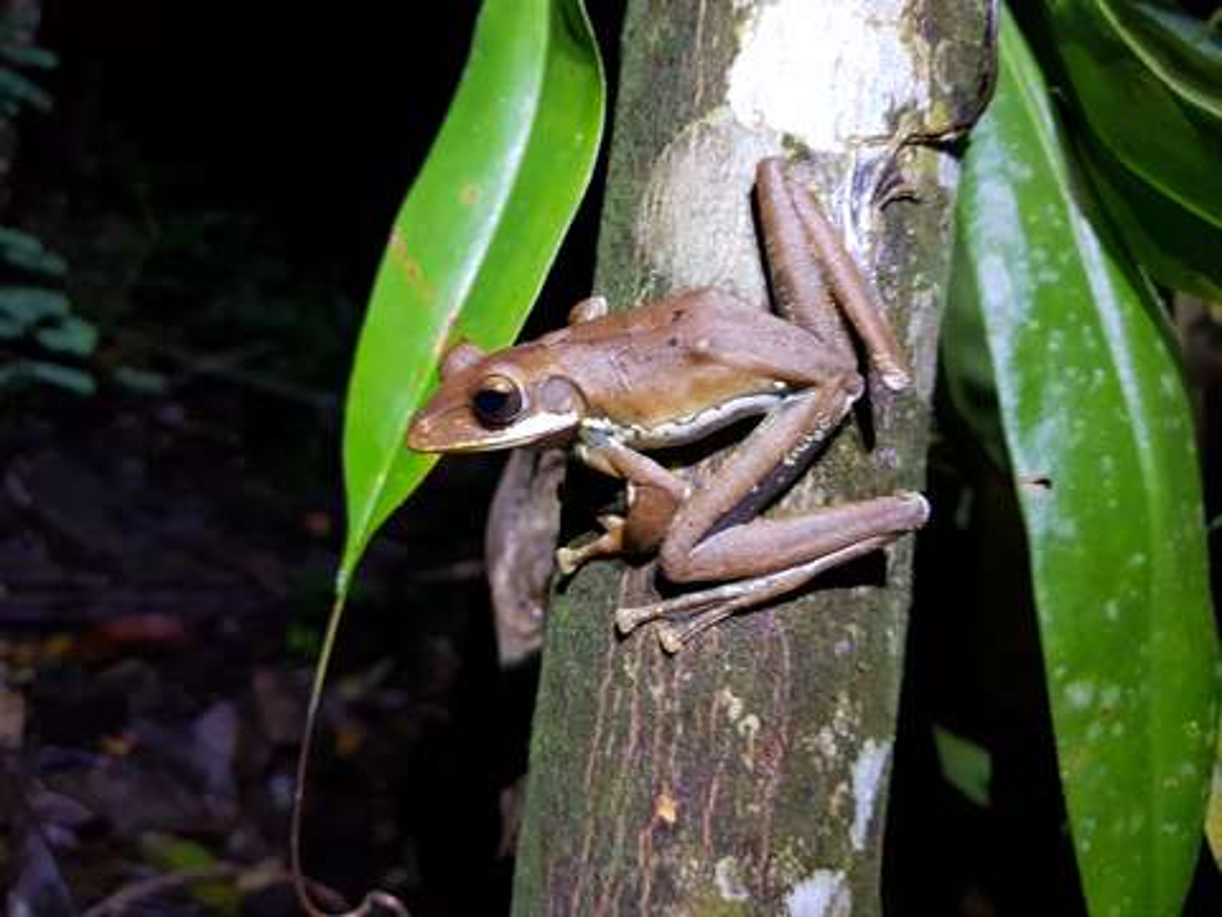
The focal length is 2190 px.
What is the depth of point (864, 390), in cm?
29.7
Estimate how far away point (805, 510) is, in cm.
29.5
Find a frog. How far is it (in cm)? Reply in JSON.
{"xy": [693, 401], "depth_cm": 30.4}
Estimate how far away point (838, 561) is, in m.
0.288
